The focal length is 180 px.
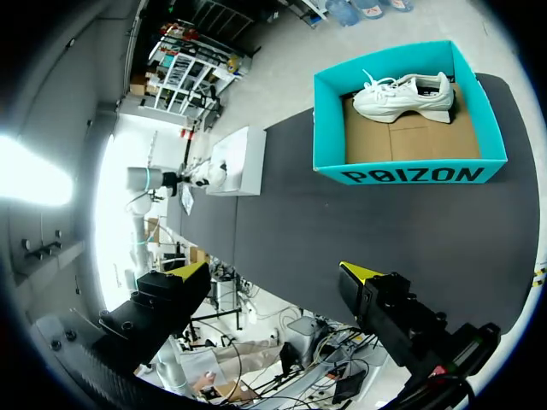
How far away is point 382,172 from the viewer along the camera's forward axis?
0.995ft

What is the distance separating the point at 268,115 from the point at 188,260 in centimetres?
362.4

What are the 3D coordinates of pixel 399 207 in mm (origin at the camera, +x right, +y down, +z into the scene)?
(298, 15, 359)

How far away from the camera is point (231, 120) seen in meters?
2.927

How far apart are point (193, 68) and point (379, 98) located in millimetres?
4594

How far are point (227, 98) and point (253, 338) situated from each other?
13.889 ft

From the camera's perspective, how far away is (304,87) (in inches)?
66.86

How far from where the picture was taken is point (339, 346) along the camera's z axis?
2.922ft

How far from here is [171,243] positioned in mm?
4014

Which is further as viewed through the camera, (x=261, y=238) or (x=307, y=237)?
(x=261, y=238)

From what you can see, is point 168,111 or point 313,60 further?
point 168,111

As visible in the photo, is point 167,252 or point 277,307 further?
point 167,252

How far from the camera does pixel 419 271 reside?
0.297m

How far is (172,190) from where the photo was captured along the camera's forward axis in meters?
0.755

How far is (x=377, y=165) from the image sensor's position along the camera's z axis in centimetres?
27.7

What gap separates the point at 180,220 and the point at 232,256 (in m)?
1.219

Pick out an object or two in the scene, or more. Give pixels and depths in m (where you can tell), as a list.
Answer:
- teal box (411,166): 0.241 m
- white box (241,163)

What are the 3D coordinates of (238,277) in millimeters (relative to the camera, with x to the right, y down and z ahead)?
(-454, 947, 2101)
